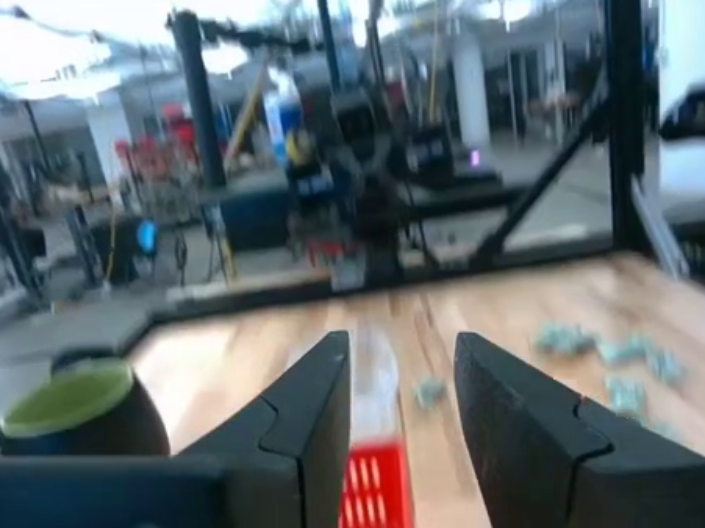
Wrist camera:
**Question:** Compute the depth of point x=33, y=344 in camera coordinates. [feet] Number only.
**Answer:** 8.3

**Question:** what is distance of point x=102, y=392 to the camera
[feet] Number only.
**Answer:** 1.2

**Question:** Looking at this photo, is point x=133, y=86 or point x=319, y=369 farther from where the picture was taken?
**Answer:** point x=133, y=86

**Question:** Say the depth of point x=41, y=147. [feet] Number only.
**Answer:** 10.6

**Question:** Camera-to-point x=410, y=397 range? [feet] Number only.
**Answer:** 1.2

**Question:** If I'm looking through this camera, how far away is point x=83, y=200? [feet] Number only.
**Answer:** 11.0

